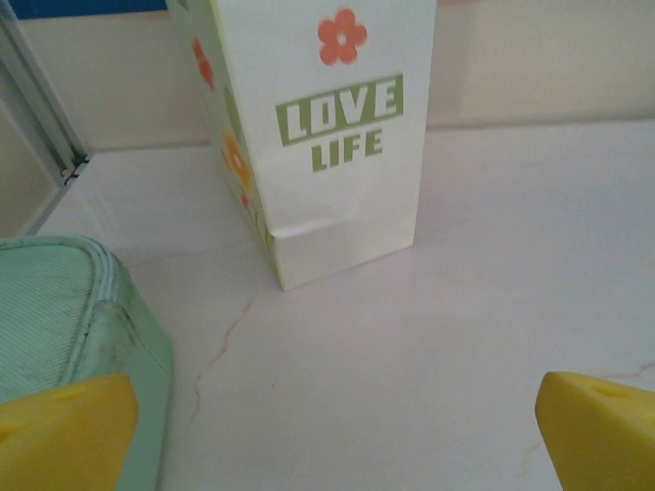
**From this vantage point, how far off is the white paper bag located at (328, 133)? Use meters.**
0.223

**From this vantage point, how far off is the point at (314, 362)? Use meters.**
0.253

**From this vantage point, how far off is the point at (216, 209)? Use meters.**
0.370

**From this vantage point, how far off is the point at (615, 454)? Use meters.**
0.069

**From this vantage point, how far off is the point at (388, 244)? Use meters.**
0.306

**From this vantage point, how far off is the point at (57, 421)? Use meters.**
0.070

